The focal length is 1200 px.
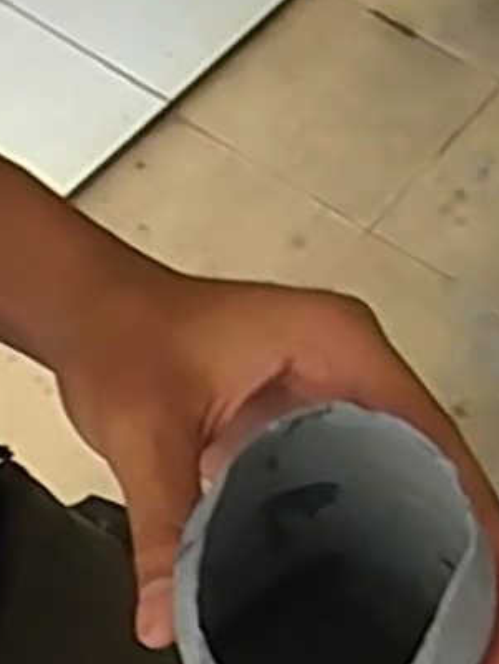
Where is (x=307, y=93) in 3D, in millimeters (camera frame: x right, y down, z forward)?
(91, -369, 1874)

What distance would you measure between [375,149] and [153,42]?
1.293ft

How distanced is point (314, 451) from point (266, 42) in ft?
5.522

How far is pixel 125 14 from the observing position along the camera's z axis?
1.963m

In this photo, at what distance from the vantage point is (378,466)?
12.08 inches

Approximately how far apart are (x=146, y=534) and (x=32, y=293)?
0.314 feet

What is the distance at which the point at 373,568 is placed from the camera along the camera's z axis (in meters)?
0.344

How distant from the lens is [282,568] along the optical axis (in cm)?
34.1

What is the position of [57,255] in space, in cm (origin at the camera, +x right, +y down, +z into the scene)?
(-5.9, -2.3, 37.7)

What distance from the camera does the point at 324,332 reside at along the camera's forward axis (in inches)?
12.84

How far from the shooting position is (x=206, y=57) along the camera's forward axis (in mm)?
1931

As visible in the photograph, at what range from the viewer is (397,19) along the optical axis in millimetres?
1937

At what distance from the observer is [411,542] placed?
32.8 cm

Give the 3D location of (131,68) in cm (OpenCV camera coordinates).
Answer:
(-18.3, -41.3, 192.7)

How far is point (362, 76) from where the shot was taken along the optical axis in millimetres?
1885
